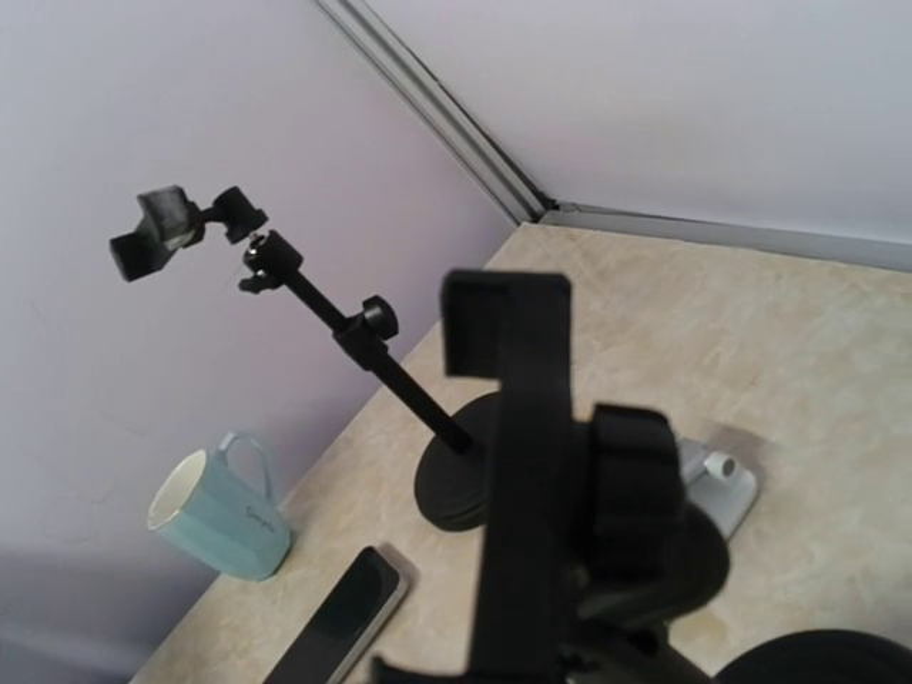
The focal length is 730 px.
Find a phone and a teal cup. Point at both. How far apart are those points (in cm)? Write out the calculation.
Phone: at (349, 619), depth ≈ 48.9 cm
Teal cup: at (207, 512), depth ≈ 57.1 cm
Offset in the image plane ≈ 14.0 cm
Depth offset = 57.1 - 48.9 = 8.2 cm
Distance = √(offset in the image plane² + depth offset²) = √(14.0² + 8.2²) = 16.2 cm
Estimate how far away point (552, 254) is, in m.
0.663
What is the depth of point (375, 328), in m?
0.443
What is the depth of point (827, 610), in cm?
27.9
